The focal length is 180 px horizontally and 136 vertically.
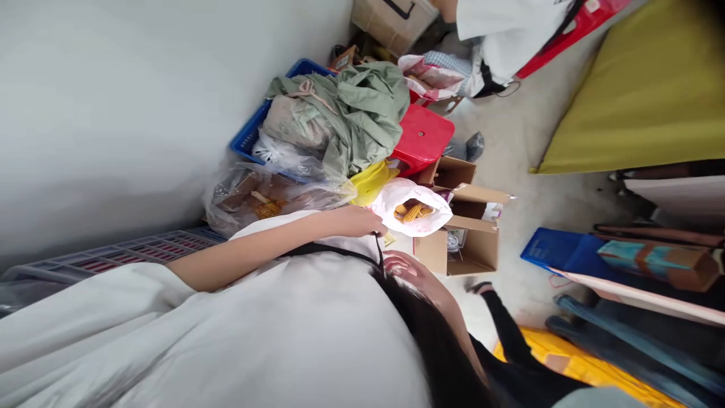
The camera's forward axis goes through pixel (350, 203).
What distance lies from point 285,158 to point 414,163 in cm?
63.8

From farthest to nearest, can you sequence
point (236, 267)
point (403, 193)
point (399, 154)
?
point (399, 154) → point (403, 193) → point (236, 267)

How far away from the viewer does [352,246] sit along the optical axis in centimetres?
31.6

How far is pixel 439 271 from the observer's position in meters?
1.12

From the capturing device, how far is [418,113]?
0.82 metres

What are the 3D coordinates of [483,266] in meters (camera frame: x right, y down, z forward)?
(0.857, 0.538, 1.145)

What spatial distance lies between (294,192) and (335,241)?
0.66m

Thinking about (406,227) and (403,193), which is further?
(406,227)

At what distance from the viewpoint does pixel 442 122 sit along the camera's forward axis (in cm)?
85.3

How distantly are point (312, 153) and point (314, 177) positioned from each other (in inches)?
7.95

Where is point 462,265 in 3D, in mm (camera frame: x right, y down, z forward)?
(769, 563, 1223)

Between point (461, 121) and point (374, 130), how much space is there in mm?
1240

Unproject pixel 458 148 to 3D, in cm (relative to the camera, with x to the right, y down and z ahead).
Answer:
(76.5, -51.6, 125.6)

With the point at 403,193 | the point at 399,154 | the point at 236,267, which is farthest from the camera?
the point at 399,154

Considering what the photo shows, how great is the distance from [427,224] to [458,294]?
4.253 ft

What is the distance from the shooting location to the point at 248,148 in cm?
89.0

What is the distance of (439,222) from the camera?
0.90m

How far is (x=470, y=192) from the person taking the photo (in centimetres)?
114.5

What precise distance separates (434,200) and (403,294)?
763 millimetres

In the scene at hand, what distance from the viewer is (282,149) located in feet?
2.63

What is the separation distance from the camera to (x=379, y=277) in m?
0.24

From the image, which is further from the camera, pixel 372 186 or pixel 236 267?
pixel 372 186
